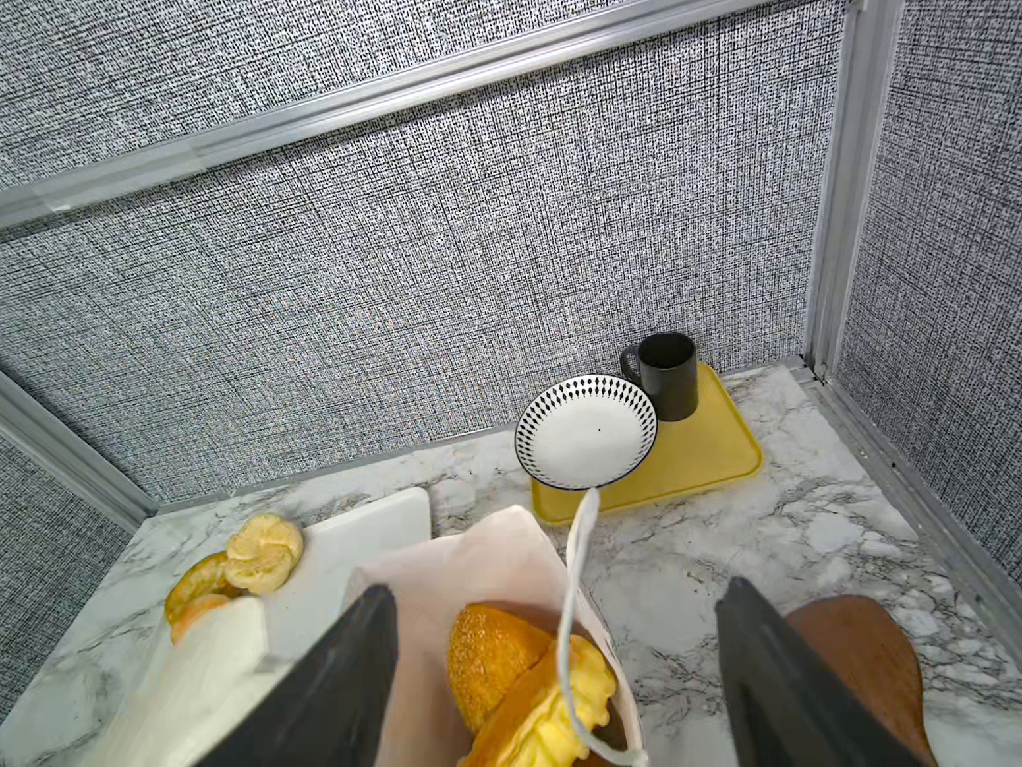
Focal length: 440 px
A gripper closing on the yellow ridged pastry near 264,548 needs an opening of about 10 cm.
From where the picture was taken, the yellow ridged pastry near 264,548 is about 60 cm away.
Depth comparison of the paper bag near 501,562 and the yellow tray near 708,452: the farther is the yellow tray.
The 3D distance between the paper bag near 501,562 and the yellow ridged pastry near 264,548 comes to 47 cm.
